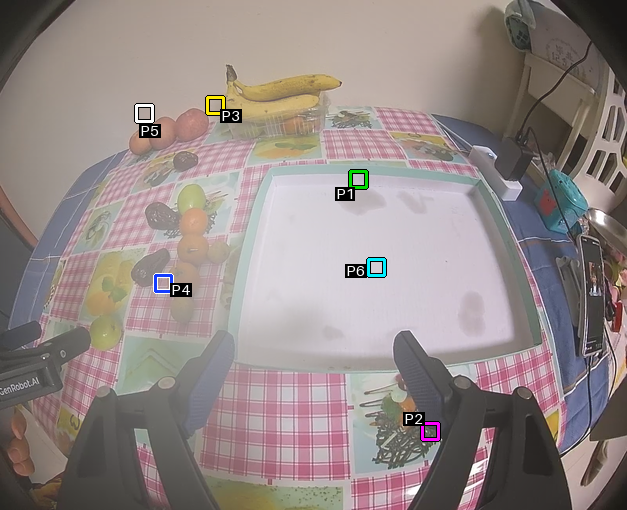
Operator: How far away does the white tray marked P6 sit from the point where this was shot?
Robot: The white tray marked P6 lies at roughly 23 cm from the camera.
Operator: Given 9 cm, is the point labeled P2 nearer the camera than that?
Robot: Nope
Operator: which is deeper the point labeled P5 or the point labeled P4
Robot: Ranking the point labeled P5 and the point labeled P4 by depth, the farther comes out as the point labeled P5.
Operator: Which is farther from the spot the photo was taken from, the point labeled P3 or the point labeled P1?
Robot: Given the point labeled P3 and the point labeled P1, the farther one from the lens is the point labeled P3.
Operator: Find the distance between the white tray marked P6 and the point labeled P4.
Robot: In the real scene, the white tray marked P6 and the point labeled P4 are separated by 23 cm, point to point.
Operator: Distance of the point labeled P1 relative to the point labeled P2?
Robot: In the real scene, the point labeled P2 and the point labeled P1 are separated by 28 cm, point to point.
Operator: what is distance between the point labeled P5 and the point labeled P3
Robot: A straight line from the point labeled P5 to the point labeled P3 would be 21 cm long.
